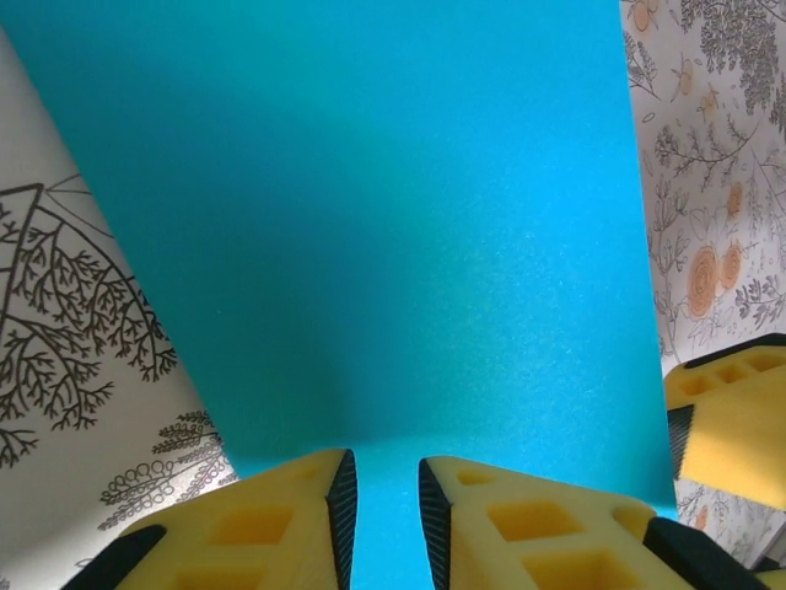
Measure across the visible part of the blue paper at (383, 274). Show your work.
Real size: about 10.1 cm
Edge pixels: (152, 301), (645, 245)
Apparent size = sqrt((645 - 152)^2 + (301 - 245)^2) = 496 px
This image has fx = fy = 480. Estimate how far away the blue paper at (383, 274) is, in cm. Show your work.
Depth = focal length * real size / apparent size = 480 * 10.1 / 496 = 9.8 cm
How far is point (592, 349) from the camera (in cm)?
10.8
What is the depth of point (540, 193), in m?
0.10
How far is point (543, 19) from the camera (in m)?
0.09
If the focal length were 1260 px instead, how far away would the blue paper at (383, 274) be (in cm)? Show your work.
Depth = focal length * real size / apparent size = 1260 * 10.1 / 496 = 25.7 cm
